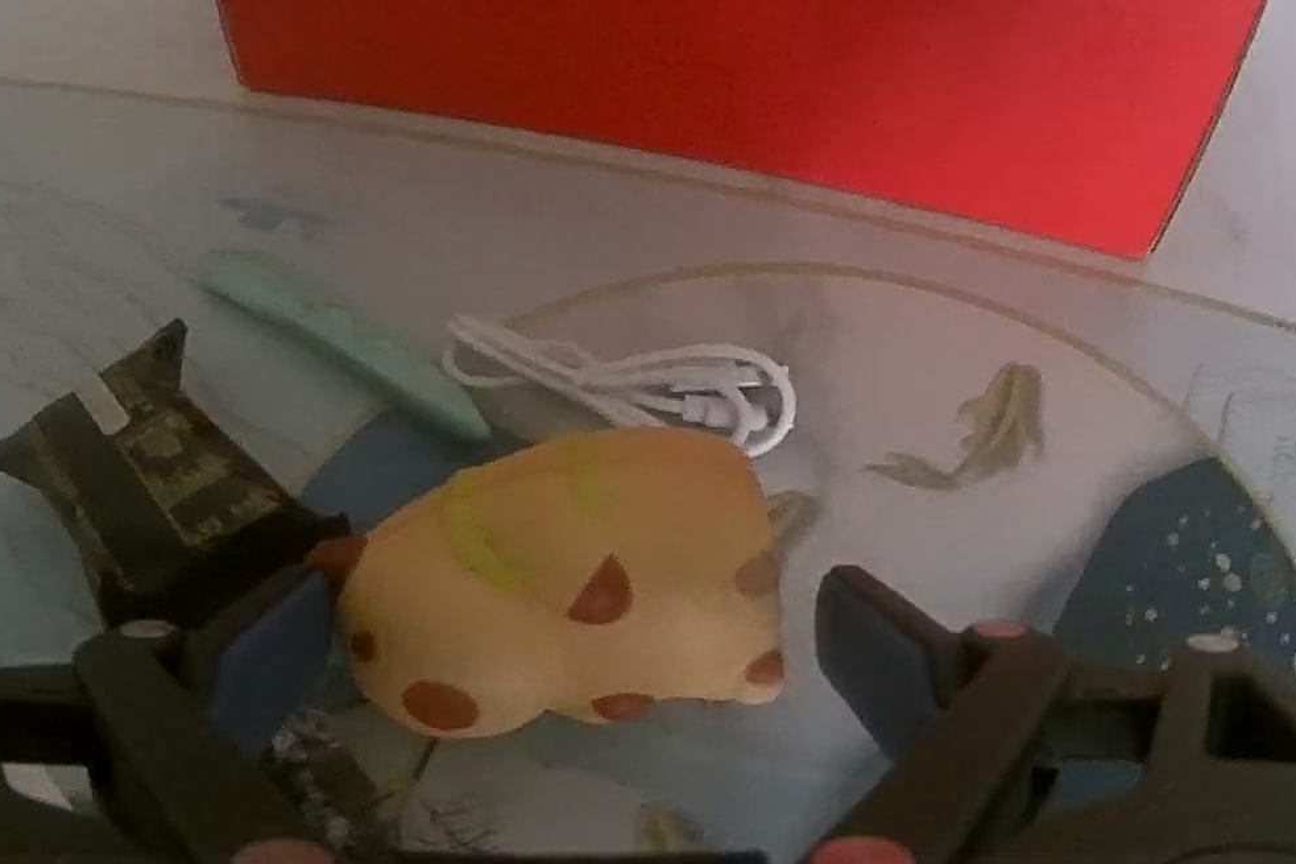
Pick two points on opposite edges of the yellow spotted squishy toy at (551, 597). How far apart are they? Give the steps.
Actual size ≈ 4.3 cm
Endpoints: (532, 444), (566, 716)
Size in the image = √((566 − 532)² + (716 − 444)²) = 274 px
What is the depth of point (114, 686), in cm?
7.7
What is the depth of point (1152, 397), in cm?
21.0
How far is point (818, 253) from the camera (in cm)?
24.0
